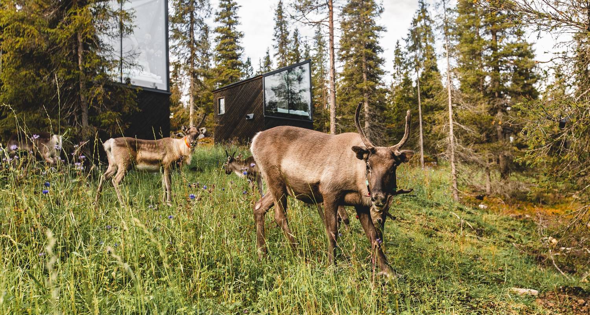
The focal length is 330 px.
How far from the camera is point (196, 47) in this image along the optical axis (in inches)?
1104

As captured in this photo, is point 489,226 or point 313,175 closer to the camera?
point 313,175

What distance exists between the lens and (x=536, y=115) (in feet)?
15.6

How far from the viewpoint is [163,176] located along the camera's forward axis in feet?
27.1

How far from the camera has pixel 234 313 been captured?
9.37ft

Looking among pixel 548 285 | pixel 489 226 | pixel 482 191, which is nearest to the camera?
pixel 548 285

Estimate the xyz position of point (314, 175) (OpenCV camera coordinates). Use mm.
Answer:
(253, 237, 4320)

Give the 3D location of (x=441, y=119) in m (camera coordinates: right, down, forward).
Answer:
(7.33, -1.88, 16.28)

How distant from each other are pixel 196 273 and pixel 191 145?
5.86m

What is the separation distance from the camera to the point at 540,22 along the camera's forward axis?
471 cm

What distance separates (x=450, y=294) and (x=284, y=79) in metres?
17.9

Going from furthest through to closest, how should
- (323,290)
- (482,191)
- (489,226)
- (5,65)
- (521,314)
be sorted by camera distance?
1. (482,191)
2. (489,226)
3. (5,65)
4. (521,314)
5. (323,290)

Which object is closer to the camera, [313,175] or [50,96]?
[313,175]

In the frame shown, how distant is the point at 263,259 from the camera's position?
12.7 ft

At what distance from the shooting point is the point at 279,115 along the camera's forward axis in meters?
20.5

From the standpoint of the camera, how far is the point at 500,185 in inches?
657

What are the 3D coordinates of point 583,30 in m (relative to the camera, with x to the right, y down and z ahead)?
(3.97, -1.74, 4.48)

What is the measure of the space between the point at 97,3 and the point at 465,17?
1814cm

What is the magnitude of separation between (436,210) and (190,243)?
9330 millimetres

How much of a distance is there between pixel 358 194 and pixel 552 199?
1489 centimetres

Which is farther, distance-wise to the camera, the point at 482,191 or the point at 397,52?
the point at 397,52

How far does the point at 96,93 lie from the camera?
31.9 feet

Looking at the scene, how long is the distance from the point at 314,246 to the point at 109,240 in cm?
251
